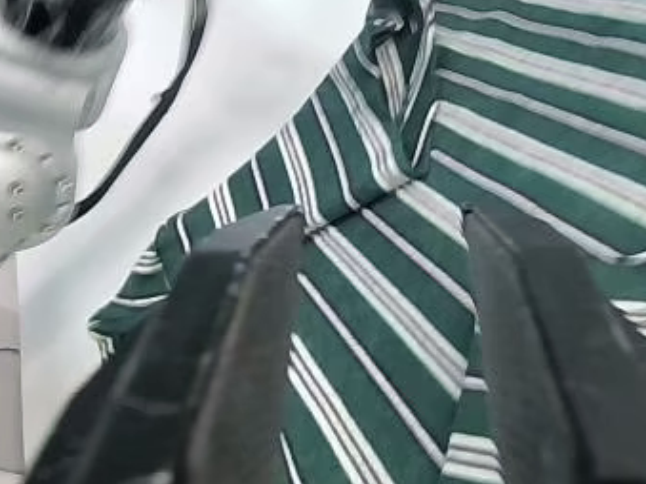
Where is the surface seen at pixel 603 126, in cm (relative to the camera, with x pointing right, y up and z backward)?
(10.3, 4.2, -20.4)

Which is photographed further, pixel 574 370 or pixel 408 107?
pixel 408 107

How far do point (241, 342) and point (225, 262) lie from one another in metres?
0.012

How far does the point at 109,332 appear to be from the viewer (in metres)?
0.323

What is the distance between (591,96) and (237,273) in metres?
0.191

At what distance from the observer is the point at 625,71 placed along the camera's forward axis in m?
0.211

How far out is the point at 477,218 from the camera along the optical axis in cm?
9.0

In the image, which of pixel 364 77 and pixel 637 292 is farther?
pixel 364 77

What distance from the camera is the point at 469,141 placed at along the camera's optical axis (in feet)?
0.797

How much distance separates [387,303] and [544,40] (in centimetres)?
13.7

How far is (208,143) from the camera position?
386 mm

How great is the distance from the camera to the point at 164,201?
1.239 feet

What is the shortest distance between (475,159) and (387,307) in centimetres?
7.2

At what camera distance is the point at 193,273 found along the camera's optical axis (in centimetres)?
7.4

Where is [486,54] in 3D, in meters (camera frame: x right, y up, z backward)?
(0.078, 0.089, -0.267)

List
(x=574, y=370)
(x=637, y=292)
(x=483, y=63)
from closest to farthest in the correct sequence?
(x=574, y=370), (x=637, y=292), (x=483, y=63)

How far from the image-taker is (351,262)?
248 millimetres

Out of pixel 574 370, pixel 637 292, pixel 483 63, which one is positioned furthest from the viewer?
pixel 483 63

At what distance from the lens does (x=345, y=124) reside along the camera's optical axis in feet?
0.977

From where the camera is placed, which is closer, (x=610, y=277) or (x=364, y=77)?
(x=610, y=277)

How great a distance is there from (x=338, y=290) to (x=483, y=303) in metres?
0.156

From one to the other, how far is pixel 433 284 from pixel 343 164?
0.090 meters

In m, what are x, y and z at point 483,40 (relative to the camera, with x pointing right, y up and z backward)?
(0.078, 0.099, -0.274)
